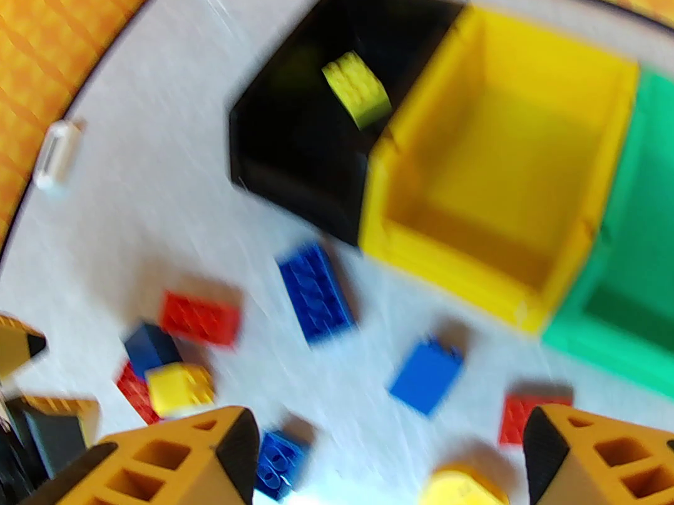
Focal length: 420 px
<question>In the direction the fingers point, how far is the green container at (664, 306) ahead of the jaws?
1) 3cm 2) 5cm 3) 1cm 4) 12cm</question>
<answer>4)</answer>
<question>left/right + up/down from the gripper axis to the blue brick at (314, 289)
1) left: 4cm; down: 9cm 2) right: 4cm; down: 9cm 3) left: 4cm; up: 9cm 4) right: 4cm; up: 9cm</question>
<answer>1)</answer>
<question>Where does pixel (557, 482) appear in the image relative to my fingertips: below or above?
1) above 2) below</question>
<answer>2)</answer>
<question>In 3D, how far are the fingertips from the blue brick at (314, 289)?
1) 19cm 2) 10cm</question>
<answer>1)</answer>
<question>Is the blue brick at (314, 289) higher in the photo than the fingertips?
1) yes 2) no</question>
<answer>1)</answer>
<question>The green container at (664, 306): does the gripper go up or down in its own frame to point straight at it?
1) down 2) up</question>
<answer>1)</answer>
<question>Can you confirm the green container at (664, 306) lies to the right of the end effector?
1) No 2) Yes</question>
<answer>2)</answer>
